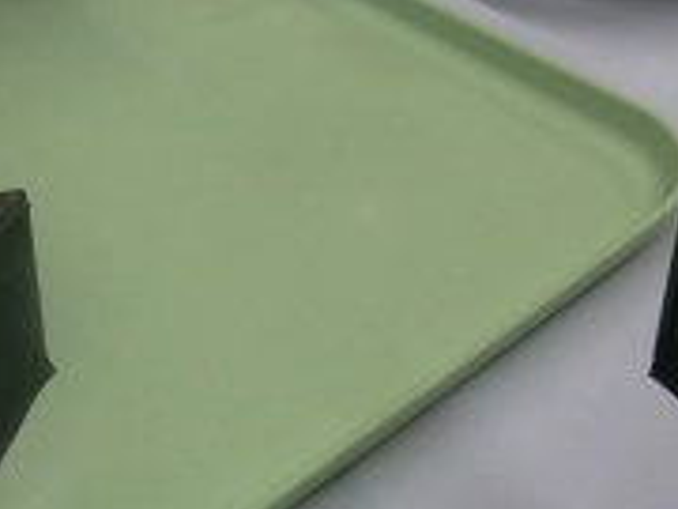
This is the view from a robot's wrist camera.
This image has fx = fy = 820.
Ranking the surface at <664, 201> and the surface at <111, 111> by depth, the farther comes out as the surface at <111, 111>.
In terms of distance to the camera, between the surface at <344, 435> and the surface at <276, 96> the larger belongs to the surface at <276, 96>.
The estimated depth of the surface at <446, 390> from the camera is 7.8 inches.
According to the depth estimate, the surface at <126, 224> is 10.3 inches from the camera.
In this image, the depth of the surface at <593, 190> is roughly 9.6 inches.
